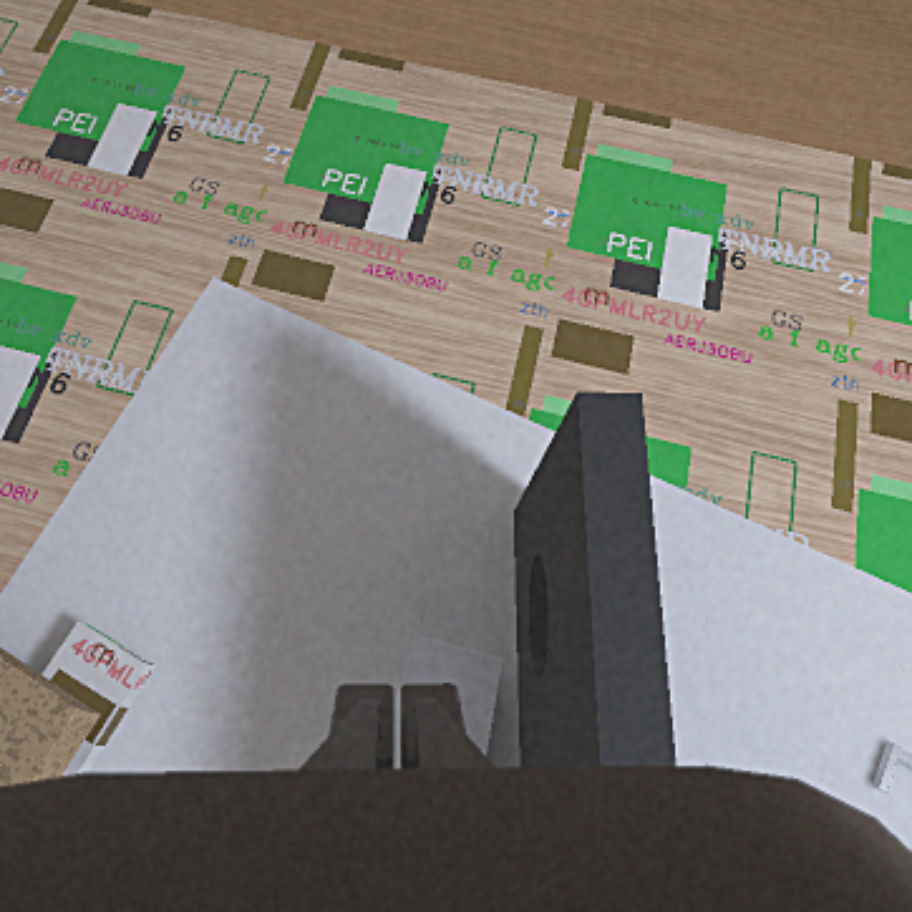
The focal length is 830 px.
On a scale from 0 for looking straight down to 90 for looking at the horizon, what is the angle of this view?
18°
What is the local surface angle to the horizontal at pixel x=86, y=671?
0°
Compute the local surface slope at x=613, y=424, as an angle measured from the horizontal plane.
0°
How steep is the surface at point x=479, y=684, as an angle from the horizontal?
25°
